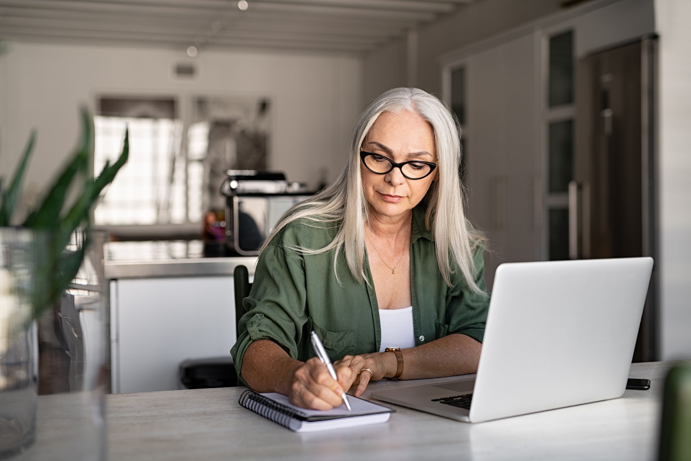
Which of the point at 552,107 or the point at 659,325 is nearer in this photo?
the point at 659,325

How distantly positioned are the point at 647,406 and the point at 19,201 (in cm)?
99

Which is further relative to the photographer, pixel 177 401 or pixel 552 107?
pixel 552 107

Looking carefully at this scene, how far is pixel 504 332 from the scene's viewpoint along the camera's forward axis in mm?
992

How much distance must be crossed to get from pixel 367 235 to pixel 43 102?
6967 millimetres

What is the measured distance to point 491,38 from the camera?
15.7ft

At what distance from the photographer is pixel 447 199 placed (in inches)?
66.9

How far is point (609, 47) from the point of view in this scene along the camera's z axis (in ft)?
12.1

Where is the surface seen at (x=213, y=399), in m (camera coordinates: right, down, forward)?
(-0.22, 0.28, 1.21)

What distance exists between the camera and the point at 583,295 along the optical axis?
1.07m

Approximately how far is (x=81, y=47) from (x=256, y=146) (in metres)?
2.15

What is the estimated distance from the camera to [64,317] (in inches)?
31.7

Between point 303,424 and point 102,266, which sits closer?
point 102,266

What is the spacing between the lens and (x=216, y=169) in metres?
8.16

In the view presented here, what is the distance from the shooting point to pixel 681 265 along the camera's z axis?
3.30 m

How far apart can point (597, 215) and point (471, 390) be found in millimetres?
2686

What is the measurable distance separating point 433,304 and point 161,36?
644 cm

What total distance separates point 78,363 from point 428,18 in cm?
645

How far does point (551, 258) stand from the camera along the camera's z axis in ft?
14.1

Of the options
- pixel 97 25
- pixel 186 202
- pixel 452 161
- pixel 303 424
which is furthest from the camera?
pixel 186 202

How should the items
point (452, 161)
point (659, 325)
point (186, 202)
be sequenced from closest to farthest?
point (452, 161) < point (659, 325) < point (186, 202)

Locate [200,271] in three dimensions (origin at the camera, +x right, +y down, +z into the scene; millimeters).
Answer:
(-510, 145, 2525)

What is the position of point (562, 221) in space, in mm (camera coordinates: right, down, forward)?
(1274, -54, 4211)
